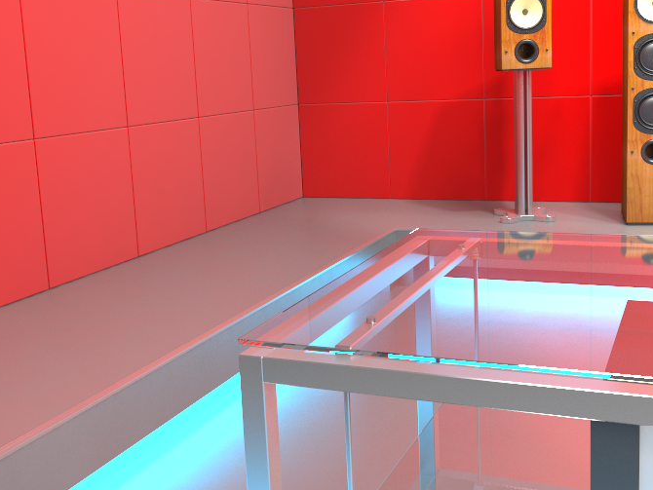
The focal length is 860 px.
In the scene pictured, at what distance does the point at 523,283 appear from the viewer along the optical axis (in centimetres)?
95

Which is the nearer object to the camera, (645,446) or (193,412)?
(645,446)

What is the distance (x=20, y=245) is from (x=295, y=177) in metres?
2.03

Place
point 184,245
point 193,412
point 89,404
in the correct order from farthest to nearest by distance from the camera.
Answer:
point 184,245, point 193,412, point 89,404

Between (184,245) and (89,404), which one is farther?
(184,245)

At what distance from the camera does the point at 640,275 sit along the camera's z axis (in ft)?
3.15

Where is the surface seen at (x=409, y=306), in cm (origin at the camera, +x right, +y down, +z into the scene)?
(8, 6, 88)

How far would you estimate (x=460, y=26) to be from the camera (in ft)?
13.6

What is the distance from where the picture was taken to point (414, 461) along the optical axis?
1.01 metres

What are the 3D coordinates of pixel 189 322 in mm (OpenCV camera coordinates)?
(-382, 217, 2424)

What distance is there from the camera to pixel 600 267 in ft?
3.30

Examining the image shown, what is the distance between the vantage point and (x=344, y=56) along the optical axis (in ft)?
14.5

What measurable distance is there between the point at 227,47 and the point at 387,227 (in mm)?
1098

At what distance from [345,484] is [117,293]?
1143 mm

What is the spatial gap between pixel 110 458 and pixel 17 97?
131 centimetres

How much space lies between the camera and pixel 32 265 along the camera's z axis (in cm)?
281

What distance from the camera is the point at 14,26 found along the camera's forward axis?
2.68m

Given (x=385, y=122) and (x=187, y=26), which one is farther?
(x=385, y=122)

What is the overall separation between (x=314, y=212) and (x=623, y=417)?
3.51 m

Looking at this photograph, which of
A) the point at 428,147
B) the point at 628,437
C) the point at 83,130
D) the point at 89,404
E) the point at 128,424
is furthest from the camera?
the point at 428,147

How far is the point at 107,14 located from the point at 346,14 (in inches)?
62.6

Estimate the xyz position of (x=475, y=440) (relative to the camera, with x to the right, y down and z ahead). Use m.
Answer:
(0.18, 0.24, 1.06)

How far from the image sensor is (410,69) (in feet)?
14.1
